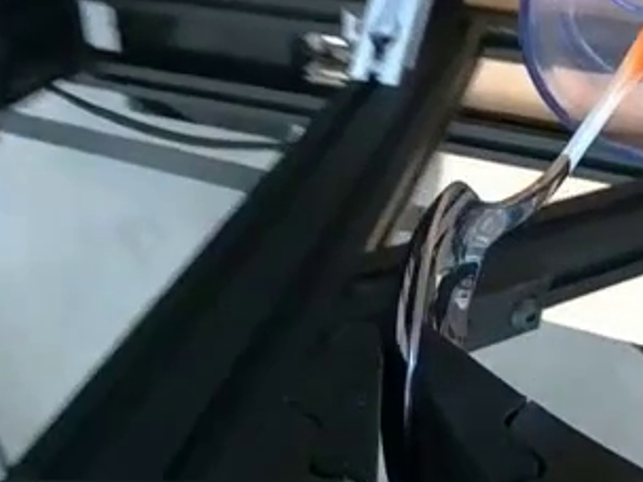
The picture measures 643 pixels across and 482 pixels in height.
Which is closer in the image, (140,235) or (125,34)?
(125,34)

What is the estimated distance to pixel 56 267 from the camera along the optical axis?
2.132 metres

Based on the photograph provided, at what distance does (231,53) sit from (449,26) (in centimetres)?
13.7

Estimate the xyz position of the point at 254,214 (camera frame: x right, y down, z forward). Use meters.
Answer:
(-0.017, -0.007, 0.177)

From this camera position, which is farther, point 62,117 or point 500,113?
point 62,117

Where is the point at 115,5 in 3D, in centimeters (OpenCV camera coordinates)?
(-11.8, -13.5, 38.8)

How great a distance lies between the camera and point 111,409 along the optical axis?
12.4cm

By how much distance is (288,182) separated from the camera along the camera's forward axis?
19.1cm

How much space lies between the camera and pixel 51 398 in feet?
8.609

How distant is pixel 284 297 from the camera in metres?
0.151

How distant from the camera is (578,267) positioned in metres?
0.176

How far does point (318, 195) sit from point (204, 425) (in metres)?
0.080

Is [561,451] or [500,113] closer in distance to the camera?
[561,451]

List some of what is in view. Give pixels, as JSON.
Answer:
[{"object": "spoon", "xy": [599, 104]}]

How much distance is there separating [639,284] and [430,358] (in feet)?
1.087

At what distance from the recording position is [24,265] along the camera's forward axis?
7.183ft

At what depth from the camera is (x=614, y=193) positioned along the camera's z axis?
0.190m

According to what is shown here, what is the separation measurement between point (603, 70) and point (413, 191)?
151 millimetres
